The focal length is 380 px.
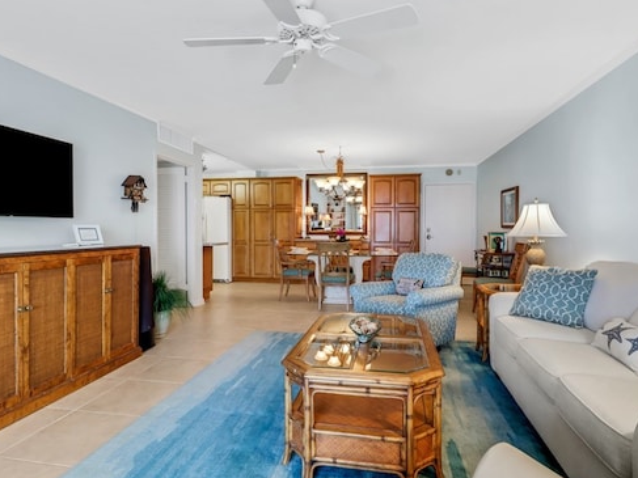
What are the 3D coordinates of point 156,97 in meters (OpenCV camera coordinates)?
(-1.56, -1.35, 3.65)

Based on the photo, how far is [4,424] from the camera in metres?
2.25

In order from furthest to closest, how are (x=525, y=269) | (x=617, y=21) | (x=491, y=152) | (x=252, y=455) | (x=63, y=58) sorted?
(x=491, y=152) > (x=525, y=269) > (x=63, y=58) > (x=617, y=21) > (x=252, y=455)

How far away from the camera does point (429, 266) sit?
387 cm

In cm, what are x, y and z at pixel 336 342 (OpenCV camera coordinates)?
(10, 63, 228)

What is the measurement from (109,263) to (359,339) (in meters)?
2.21

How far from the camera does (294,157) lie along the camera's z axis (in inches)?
270

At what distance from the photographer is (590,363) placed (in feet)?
6.06

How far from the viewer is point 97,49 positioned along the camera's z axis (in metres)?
2.66

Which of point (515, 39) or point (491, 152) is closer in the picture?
point (515, 39)

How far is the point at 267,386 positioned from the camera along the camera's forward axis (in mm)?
2769

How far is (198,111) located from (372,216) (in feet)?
14.6

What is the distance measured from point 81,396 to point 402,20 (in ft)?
10.3

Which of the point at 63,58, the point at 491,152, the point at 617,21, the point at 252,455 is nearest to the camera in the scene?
the point at 252,455

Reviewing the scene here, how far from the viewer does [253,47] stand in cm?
265

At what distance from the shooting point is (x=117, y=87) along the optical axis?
336cm

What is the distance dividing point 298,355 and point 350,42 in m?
2.08

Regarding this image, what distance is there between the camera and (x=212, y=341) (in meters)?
3.94

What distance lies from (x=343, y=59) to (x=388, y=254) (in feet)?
13.0

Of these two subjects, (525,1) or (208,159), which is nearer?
(525,1)

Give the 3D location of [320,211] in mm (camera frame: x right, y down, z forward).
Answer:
(28, -585, 8168)

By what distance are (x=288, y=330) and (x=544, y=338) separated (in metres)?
2.68

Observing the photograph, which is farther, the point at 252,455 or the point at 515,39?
the point at 515,39
